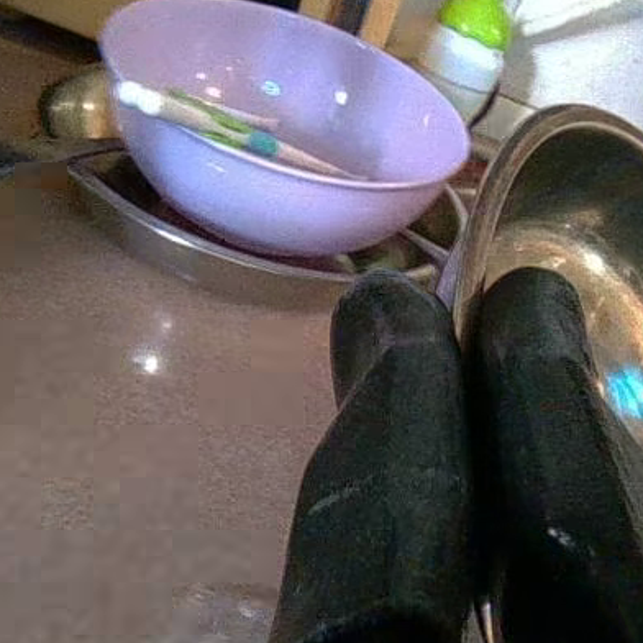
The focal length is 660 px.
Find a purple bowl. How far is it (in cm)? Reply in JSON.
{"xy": [271, 109], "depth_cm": 30.0}
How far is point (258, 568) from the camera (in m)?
0.167
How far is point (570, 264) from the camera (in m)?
0.187
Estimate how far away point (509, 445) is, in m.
0.067
